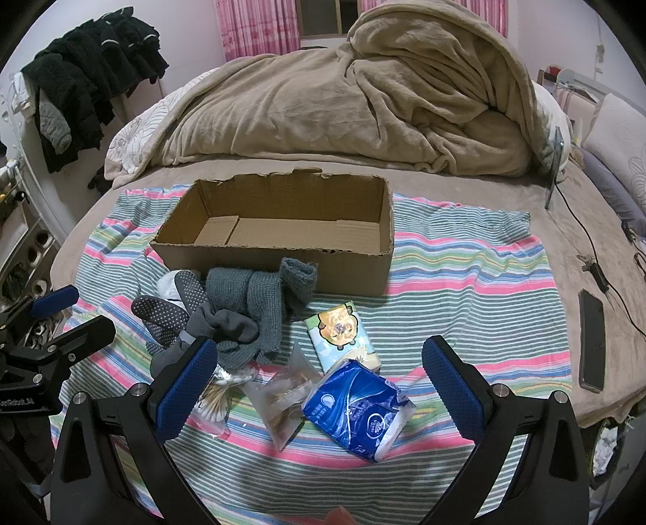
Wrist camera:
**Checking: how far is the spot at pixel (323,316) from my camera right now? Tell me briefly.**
21.2 cm or so.

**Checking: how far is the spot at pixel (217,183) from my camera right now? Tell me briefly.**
30.7 cm or so.

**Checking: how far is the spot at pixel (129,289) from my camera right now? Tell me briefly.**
24.0 cm or so.

